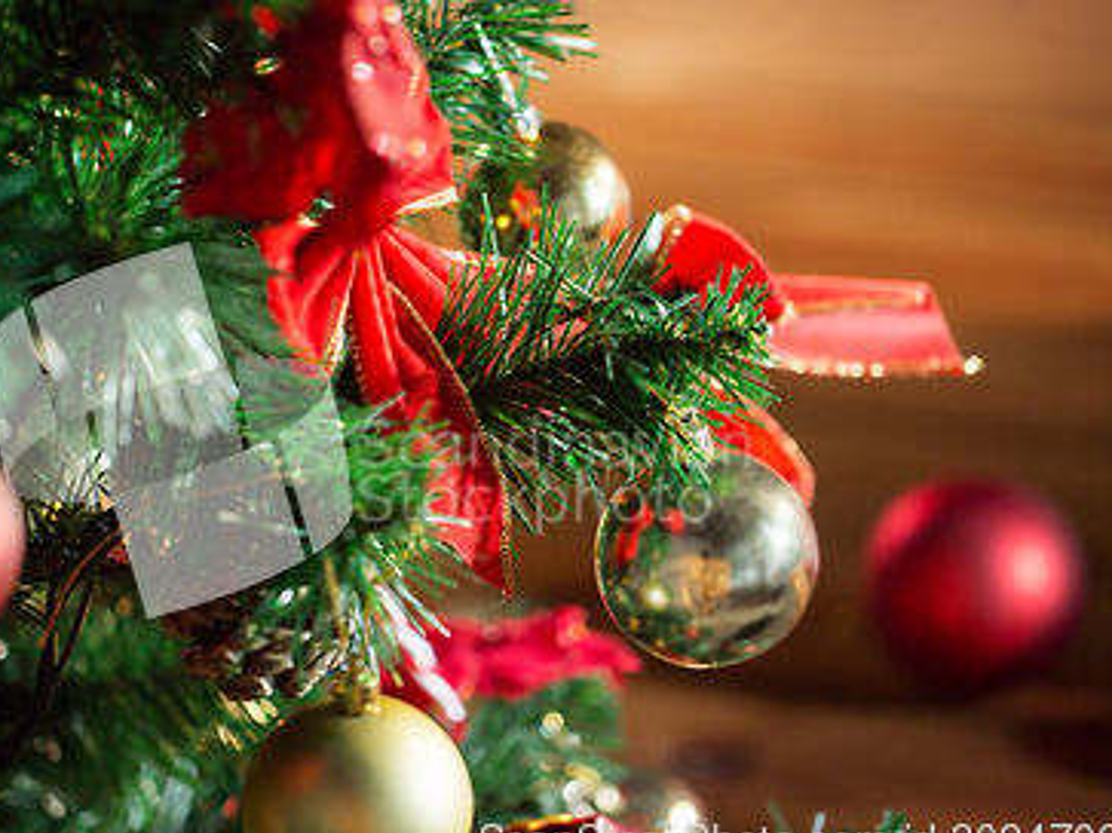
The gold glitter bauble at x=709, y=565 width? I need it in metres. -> The gold glitter bauble at x=709, y=565: about 0.063 metres.
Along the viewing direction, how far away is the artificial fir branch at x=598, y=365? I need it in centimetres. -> About 39.8 centimetres from the camera.
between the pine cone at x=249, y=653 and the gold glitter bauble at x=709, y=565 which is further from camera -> The gold glitter bauble is deeper.
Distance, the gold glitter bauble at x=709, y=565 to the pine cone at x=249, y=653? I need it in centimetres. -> The distance is about 15.2 centimetres.
